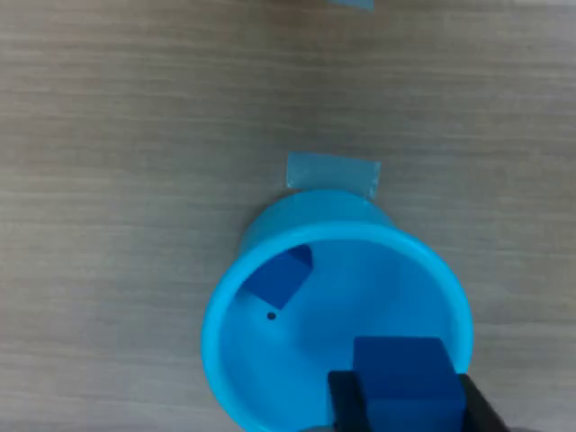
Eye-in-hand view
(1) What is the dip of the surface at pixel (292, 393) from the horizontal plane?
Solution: 89 degrees
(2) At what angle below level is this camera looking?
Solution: 71 degrees
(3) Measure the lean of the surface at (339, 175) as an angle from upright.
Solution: 88 degrees
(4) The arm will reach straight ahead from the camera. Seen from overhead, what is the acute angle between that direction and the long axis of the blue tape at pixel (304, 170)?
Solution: 77 degrees
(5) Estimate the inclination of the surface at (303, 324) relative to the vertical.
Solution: 83 degrees
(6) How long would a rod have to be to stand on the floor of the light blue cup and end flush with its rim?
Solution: 6.8 centimeters
